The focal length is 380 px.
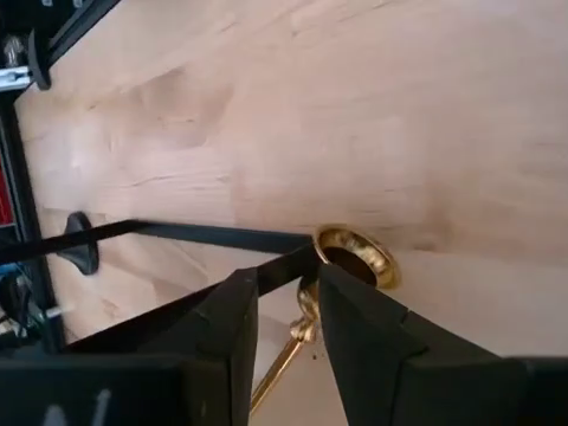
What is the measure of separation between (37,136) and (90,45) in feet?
0.77

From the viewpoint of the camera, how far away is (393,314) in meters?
0.07

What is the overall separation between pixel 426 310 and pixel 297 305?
0.213 ft

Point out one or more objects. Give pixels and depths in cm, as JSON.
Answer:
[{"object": "cup", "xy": [353, 259], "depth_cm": 13.9}]

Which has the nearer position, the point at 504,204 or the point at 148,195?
the point at 504,204

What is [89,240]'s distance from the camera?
10.75 inches

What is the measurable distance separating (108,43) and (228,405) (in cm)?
29.5

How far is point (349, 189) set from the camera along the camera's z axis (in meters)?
0.15

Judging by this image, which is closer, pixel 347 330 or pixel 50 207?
pixel 347 330

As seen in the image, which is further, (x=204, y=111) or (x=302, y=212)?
(x=204, y=111)

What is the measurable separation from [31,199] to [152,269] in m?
0.37

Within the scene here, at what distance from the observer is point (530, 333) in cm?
11.6

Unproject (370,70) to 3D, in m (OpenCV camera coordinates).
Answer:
(0.030, -0.050, 0.136)

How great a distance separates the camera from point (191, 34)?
20.4cm

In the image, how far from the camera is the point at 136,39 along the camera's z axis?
24.6cm

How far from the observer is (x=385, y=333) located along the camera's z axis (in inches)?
2.66

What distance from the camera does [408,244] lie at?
0.14 meters

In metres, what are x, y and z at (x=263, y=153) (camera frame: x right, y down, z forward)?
(-0.010, -0.028, 0.181)
